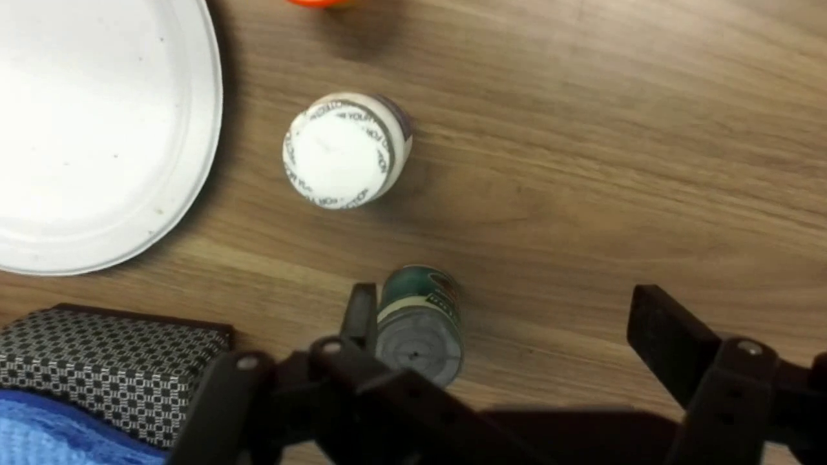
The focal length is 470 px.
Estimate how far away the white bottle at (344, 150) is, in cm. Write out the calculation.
Actual size ≈ 4.9 cm
Edges: (284, 145), (407, 157)
Size in pixels = sqrt((407 - 284)^2 + (157 - 145)^2) = 124 px
Distance from the camera = focal length * actual size / size in pixels = 470 * 4.9 / 124 = 18.6 cm
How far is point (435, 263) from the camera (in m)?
0.270
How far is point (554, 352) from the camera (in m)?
0.282
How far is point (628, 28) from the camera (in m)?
0.229
